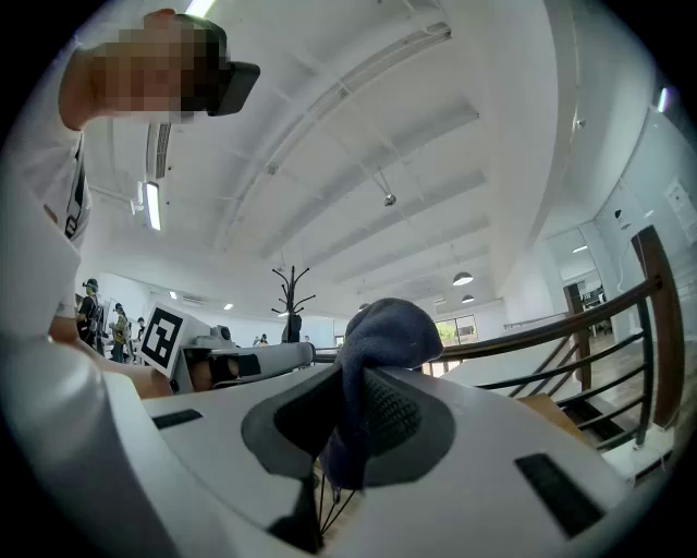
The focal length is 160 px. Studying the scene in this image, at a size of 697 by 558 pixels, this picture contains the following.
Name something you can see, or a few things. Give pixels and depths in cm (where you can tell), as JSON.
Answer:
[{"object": "coat rack", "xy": [291, 290], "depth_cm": 156.7}, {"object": "railing", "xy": [609, 317]}, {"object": "dark blue cloth", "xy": [375, 327], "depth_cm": 10.9}]

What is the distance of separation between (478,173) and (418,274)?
4168mm

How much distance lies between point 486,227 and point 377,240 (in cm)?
358.2

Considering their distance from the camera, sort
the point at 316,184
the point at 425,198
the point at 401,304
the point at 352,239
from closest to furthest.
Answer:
1. the point at 401,304
2. the point at 316,184
3. the point at 425,198
4. the point at 352,239

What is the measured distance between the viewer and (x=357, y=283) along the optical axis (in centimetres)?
712.6

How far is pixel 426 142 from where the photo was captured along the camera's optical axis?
7.277 ft

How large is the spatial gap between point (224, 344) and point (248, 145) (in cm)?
330.8

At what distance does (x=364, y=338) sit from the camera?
10.6cm

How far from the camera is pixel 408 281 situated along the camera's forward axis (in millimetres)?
6796

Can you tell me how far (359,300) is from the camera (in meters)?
7.588

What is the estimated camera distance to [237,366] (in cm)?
12.9

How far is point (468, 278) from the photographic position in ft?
13.710

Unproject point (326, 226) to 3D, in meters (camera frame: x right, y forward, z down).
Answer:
(-0.681, 4.307, -1.538)

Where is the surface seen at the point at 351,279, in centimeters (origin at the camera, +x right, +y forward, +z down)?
(-0.3, 671.9, -13.5)

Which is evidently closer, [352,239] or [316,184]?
[316,184]

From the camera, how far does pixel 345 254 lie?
5453mm

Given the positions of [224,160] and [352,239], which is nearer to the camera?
[224,160]

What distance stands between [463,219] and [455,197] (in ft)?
3.153
